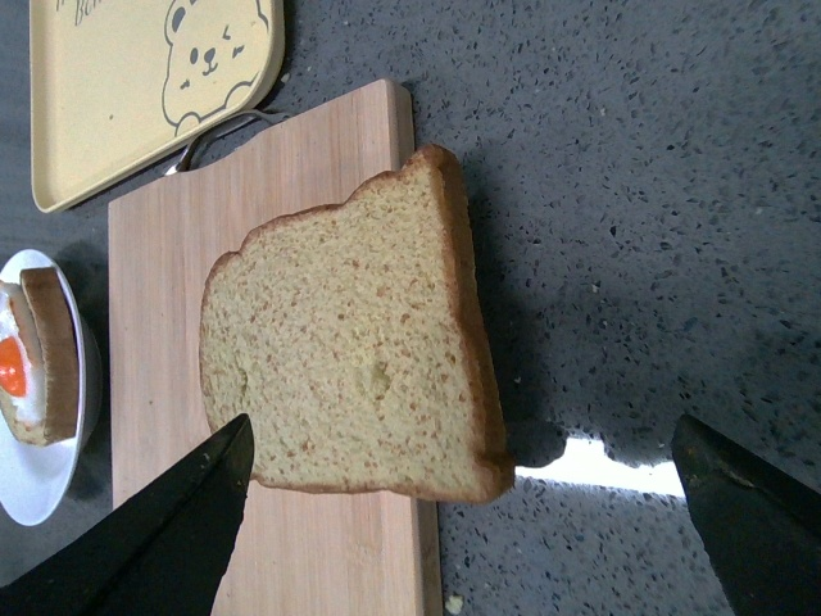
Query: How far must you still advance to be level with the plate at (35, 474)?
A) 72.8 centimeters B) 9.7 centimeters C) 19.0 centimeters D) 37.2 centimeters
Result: C
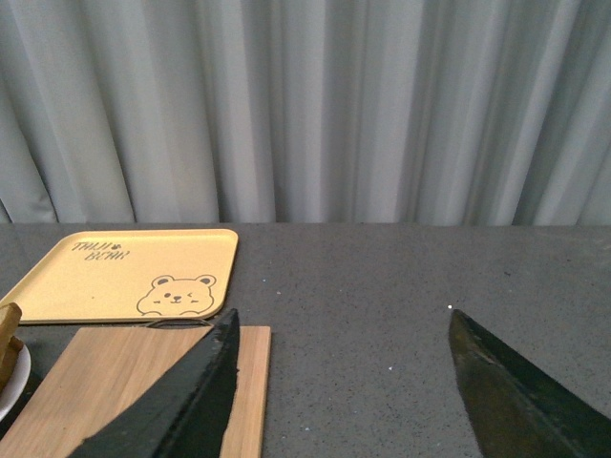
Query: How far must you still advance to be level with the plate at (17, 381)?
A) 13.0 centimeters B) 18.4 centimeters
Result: B
